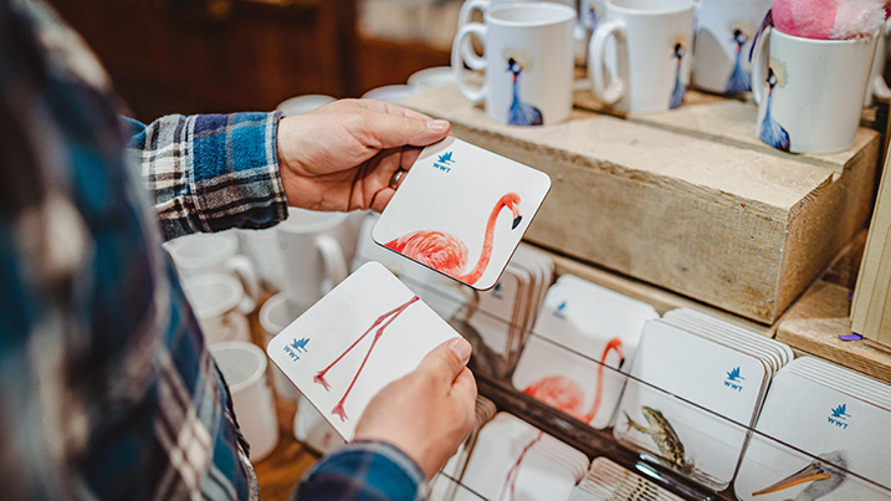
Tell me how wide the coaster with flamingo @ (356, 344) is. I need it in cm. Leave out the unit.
10.8
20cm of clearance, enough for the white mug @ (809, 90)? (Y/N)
Y.
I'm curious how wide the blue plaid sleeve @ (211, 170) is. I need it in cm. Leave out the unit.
12.2
